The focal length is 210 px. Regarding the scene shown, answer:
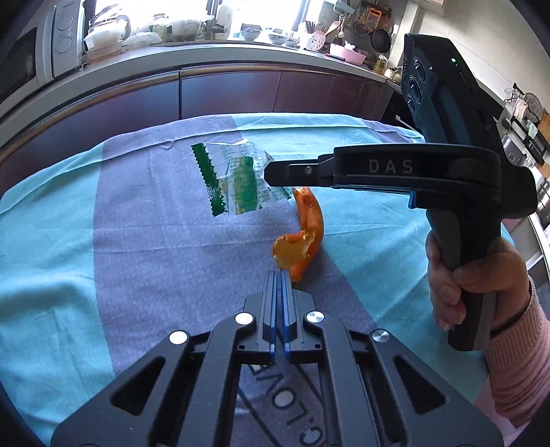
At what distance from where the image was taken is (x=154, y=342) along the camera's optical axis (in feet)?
0.298

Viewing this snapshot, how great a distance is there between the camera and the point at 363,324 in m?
0.125

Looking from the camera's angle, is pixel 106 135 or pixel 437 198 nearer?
pixel 437 198

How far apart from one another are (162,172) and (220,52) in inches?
16.98

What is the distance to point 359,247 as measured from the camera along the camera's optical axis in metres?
0.168

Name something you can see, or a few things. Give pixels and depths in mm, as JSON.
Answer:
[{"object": "torn green-and-white snack wrapper", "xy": [237, 182], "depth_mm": 145}, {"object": "curled orange peel", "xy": [306, 230], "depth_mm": 144}]

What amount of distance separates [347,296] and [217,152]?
138 mm

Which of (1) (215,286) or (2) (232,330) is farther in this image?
(1) (215,286)

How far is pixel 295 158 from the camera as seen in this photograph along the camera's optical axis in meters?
0.229

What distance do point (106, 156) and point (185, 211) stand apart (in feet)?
0.438

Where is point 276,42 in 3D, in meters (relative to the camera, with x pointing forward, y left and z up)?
(0.839, 0.003, 0.970)

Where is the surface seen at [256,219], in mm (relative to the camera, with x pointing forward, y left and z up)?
(164, 16, 2)

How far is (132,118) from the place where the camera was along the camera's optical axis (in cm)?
35.2

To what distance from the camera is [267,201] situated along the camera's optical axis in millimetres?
158

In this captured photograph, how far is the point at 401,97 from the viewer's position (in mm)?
1061

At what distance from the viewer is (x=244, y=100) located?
54.9cm

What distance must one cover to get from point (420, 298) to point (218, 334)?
0.546 ft

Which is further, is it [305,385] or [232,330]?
[305,385]
